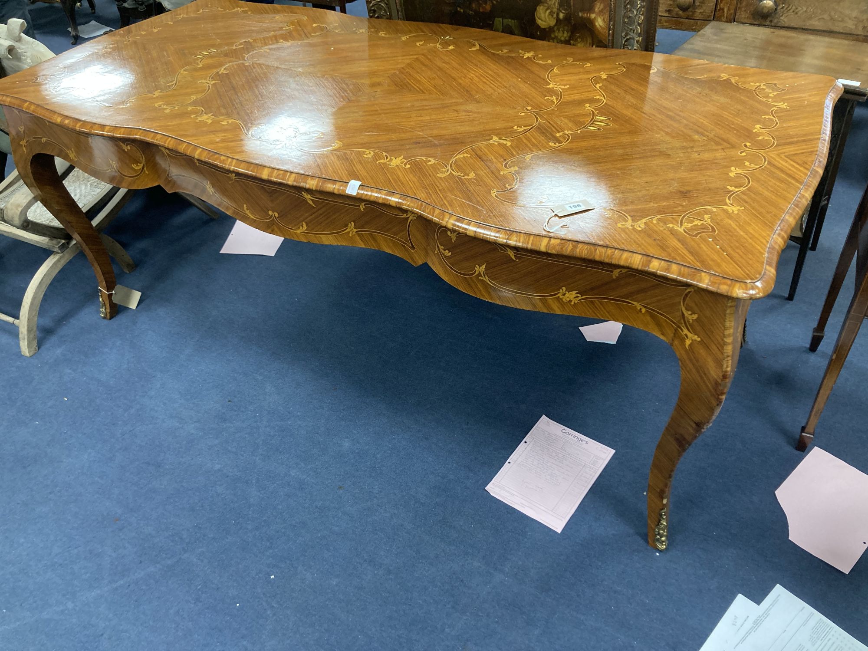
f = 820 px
Nearer to camera: the spot at 680,320, or the chair leg at 37,297? The spot at 680,320
So how far away from us is the white paper on floor at 549,473 in this picture in m? About 2.03 m
depth from camera for the dark wood table leg at 823,189
In m, please. About 2.23 m
Measure the straight-line distance from the white paper on floor at 549,473 to the dark wood table leg at 823,189. In m, please. About 1.09 m
How far into the scene is the spot at 508,226, counting from the camera in m? About 1.53 m
Work out how far the spot at 165,498 is from the camera's viewpoint. In m, please. About 2.05 m
Distance of the spot at 445,91 from the lens in m? About 1.93 m
